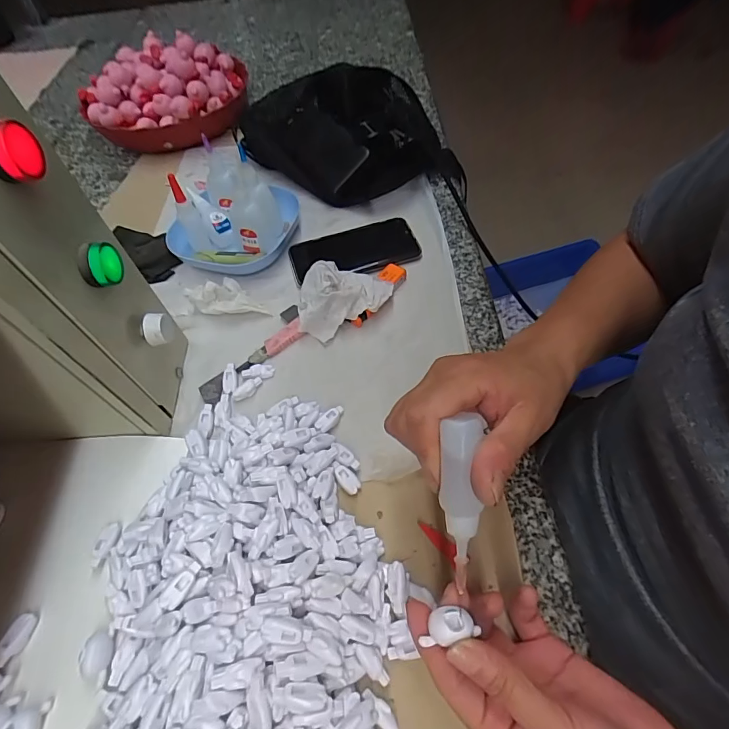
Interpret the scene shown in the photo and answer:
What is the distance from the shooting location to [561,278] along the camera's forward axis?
1.339m

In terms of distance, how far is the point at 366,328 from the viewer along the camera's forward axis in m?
0.418

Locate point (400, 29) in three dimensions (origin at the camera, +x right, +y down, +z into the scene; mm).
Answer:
(68, -626, 799)

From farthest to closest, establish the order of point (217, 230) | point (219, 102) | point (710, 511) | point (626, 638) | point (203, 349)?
1. point (219, 102)
2. point (217, 230)
3. point (203, 349)
4. point (626, 638)
5. point (710, 511)

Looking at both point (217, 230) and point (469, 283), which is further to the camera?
point (217, 230)

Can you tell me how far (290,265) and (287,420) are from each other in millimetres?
201

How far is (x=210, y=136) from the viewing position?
2.069 ft

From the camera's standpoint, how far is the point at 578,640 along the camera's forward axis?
270mm

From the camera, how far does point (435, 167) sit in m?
0.534

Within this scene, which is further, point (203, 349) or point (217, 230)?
point (217, 230)

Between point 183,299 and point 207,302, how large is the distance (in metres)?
0.048

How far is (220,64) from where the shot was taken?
2.228ft

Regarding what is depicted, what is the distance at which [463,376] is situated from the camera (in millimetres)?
227

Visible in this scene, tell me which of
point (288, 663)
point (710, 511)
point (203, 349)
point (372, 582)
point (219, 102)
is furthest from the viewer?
point (219, 102)

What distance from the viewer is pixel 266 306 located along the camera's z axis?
438mm

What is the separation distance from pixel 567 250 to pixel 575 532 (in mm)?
1115

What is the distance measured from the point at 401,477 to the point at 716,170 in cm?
28.6

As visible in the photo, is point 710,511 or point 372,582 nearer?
point 710,511

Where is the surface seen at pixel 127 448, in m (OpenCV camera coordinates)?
(-0.196, 0.070, 0.354)

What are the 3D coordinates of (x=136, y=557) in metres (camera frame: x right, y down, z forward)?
(-0.156, 0.131, 0.292)

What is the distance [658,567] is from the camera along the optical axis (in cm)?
27.0

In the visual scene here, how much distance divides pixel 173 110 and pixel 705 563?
728mm

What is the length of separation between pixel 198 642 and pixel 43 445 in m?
0.220
